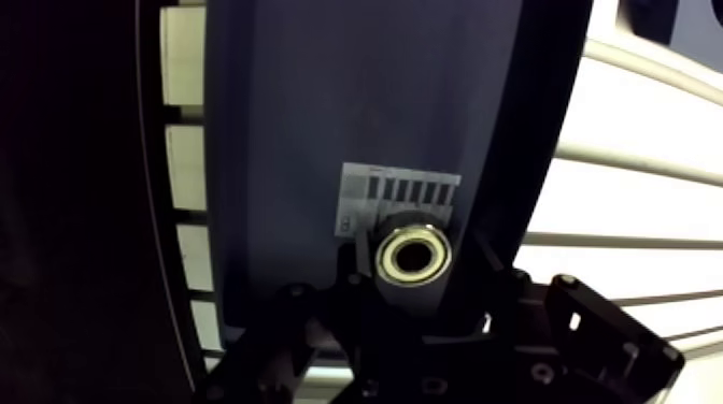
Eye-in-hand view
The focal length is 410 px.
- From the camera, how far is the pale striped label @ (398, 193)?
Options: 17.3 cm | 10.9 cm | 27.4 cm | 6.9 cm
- 17.3 cm
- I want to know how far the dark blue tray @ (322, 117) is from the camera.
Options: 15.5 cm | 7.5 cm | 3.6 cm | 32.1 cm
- 15.5 cm
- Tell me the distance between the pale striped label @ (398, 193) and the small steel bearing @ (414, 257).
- 3.0 cm
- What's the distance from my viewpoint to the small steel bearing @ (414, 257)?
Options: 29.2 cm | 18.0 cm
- 18.0 cm
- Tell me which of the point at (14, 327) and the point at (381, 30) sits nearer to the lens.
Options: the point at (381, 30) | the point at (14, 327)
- the point at (381, 30)
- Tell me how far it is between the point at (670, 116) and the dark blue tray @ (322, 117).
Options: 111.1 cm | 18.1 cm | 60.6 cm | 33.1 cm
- 18.1 cm
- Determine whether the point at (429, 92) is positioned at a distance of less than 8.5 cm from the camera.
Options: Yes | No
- No
